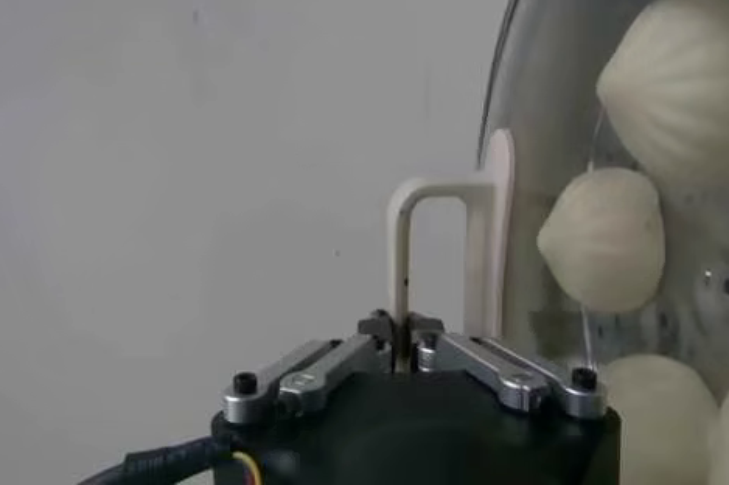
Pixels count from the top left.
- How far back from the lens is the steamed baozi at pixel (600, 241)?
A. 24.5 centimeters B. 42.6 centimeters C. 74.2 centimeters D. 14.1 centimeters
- A
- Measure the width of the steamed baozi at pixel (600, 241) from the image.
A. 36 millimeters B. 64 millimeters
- B
